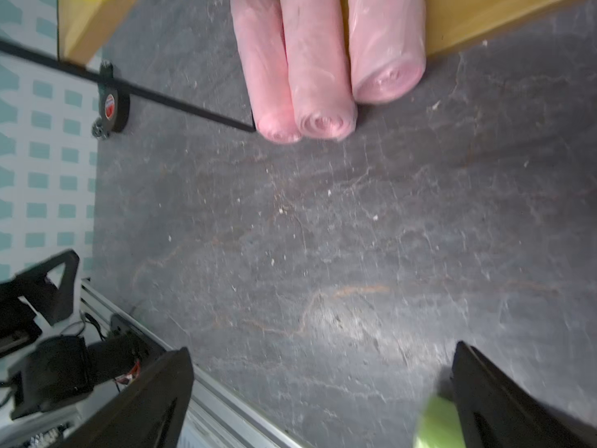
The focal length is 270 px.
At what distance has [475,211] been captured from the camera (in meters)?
0.19

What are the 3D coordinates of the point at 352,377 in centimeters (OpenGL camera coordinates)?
(5.1, -13.1, -25.2)

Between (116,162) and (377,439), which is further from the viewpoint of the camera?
(116,162)

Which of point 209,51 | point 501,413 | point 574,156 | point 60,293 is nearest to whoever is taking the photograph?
point 501,413

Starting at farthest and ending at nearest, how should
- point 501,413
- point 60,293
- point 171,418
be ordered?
point 60,293, point 171,418, point 501,413

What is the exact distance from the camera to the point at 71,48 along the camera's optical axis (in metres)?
0.18

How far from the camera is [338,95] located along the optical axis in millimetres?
207

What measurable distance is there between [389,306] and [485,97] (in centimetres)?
16.6

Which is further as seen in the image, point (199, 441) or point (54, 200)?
point (54, 200)

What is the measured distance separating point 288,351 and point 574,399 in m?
0.23

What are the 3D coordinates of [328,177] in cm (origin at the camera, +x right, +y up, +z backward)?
(3.0, 4.3, -26.8)

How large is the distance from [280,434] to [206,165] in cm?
32.4

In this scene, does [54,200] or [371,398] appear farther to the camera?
[54,200]

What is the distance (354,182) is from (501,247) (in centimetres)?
12.4

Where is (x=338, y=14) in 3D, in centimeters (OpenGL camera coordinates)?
(3.3, 15.9, -21.6)

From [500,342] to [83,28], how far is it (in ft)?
1.06

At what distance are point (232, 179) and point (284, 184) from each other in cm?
8.8

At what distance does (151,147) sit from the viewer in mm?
496

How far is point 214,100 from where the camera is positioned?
38.3 centimetres

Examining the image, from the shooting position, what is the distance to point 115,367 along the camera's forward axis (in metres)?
0.46

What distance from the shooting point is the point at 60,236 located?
667 mm

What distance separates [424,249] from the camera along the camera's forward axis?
0.694ft

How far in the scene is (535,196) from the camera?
0.17 metres
